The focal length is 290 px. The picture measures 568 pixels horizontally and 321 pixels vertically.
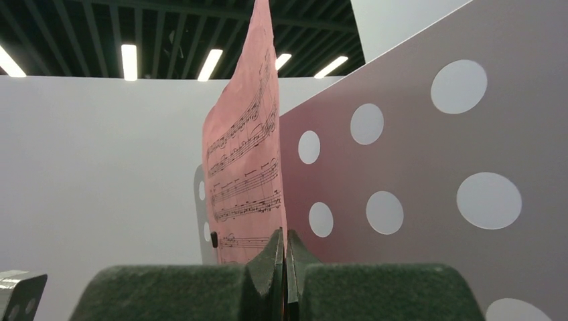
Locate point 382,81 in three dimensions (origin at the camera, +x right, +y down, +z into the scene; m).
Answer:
(0.042, -0.038, 0.132)

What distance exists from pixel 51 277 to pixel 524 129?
0.636 metres

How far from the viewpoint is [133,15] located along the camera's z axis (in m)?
2.233

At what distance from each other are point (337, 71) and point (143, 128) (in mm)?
3194

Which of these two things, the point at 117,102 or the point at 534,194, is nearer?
the point at 534,194

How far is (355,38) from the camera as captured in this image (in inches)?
110.01

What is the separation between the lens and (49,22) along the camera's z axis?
2.159 meters

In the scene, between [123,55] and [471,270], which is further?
[123,55]

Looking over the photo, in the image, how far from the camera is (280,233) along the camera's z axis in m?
0.132

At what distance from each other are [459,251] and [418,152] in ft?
0.132

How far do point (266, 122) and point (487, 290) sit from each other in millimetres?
110

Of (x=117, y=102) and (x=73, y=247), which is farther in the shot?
(x=117, y=102)

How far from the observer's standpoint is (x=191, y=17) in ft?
7.781

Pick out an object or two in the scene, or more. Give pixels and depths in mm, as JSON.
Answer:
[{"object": "pink sheet", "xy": [244, 153], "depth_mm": 162}, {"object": "desk", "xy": [415, 153], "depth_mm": 119}]

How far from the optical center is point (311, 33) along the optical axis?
8.555 feet

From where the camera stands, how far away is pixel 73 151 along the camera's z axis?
516mm

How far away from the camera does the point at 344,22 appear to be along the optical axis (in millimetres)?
2452

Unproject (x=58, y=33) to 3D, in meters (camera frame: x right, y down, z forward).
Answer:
(-1.858, -1.051, 2.314)
